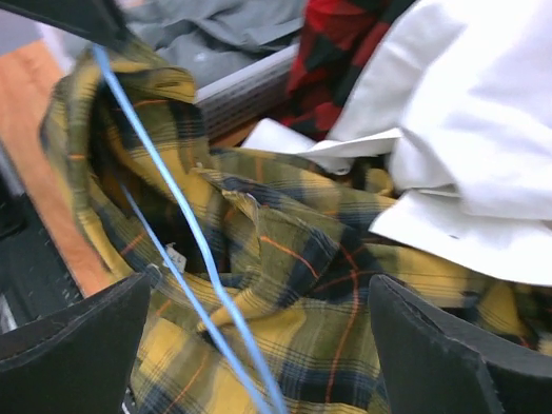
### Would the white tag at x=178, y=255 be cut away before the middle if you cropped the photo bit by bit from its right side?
No

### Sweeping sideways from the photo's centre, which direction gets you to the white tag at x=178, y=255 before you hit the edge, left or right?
Left

